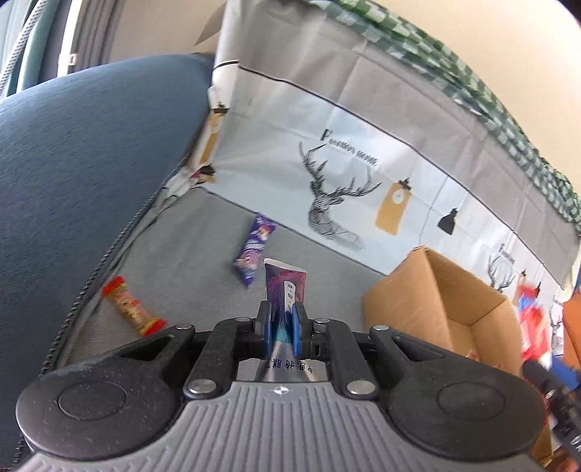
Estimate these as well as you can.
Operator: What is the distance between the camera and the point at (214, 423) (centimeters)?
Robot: 4.5 centimeters
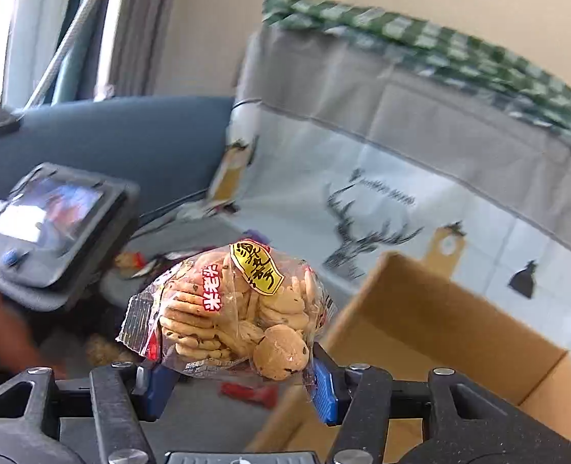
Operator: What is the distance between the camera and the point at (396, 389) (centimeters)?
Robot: 8.8 centimeters
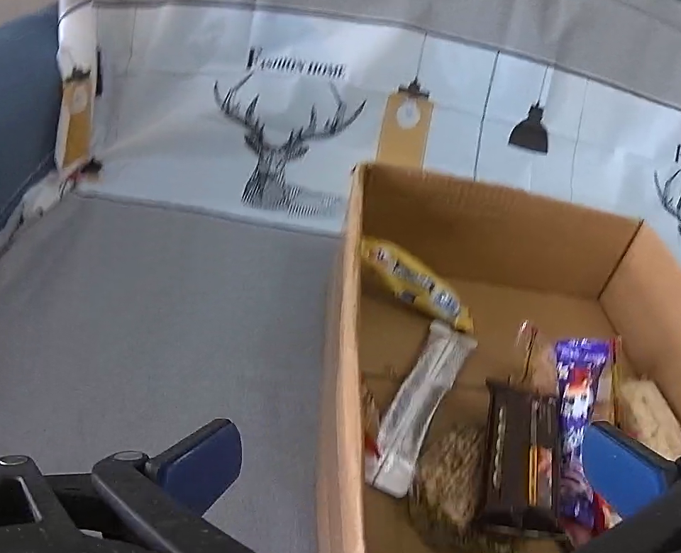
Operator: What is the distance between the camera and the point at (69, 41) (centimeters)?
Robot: 51.6 centimeters
